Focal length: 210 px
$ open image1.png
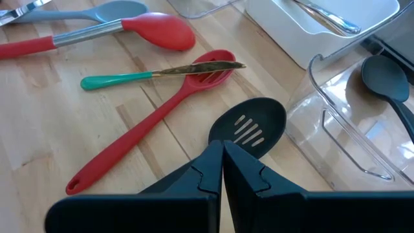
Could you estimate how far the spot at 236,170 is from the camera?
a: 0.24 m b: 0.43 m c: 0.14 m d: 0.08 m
d
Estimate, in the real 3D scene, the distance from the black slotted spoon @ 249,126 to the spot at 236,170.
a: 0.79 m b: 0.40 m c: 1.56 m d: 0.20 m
d
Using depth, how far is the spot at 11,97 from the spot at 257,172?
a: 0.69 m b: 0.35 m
b
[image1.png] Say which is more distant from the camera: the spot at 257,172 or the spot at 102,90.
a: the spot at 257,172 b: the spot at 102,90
b
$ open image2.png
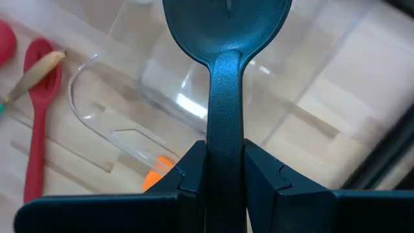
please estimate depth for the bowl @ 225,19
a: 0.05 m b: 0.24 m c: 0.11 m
c
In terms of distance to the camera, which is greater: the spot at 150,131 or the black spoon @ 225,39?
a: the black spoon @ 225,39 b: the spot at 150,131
b
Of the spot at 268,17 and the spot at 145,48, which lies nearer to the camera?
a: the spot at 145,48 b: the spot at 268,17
b
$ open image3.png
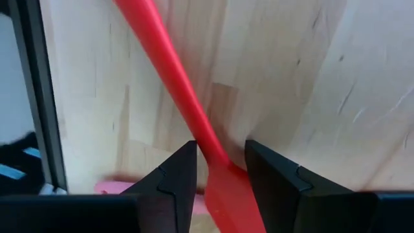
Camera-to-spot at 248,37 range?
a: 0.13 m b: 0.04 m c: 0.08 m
c
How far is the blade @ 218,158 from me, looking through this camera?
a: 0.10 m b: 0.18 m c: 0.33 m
a
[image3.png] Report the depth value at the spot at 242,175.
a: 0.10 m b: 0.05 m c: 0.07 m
a
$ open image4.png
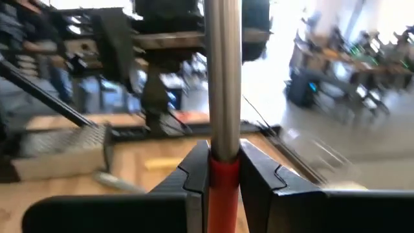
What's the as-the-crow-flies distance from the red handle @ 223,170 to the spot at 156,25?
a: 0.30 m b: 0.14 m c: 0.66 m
b
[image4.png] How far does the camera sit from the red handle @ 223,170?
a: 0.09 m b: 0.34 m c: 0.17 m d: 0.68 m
a
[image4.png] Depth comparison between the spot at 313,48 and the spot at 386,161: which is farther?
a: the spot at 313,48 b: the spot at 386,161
a
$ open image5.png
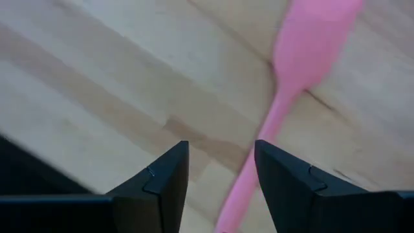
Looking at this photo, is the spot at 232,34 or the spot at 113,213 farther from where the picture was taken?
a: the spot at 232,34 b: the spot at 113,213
a
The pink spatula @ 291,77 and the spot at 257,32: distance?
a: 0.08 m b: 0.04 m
b
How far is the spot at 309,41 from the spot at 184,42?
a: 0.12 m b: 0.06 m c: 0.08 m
c
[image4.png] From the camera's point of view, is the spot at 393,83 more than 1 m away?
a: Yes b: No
a
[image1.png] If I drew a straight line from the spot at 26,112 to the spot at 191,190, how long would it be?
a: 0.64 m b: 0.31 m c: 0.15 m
b
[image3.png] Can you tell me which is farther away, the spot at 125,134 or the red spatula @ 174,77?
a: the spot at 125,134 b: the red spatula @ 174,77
a
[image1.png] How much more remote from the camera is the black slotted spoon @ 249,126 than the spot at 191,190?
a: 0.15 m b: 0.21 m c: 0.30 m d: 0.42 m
b
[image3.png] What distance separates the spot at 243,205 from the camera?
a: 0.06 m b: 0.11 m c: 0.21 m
b
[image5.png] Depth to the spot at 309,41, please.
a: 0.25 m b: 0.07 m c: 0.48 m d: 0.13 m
d
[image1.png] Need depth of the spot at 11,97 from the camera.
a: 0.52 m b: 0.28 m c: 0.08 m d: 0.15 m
b
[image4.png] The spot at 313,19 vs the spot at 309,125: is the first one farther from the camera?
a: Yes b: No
a
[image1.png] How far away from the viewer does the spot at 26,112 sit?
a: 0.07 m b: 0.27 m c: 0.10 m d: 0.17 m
b
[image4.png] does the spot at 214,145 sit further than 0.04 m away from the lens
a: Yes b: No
a
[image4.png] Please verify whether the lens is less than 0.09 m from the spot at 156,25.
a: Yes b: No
b
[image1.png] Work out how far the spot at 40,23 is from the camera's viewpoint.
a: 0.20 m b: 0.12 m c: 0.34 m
c
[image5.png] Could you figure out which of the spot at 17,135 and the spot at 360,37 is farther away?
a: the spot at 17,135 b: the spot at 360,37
a
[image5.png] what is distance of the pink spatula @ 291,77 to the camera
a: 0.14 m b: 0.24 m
a
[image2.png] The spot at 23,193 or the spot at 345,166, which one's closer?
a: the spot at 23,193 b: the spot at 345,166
b
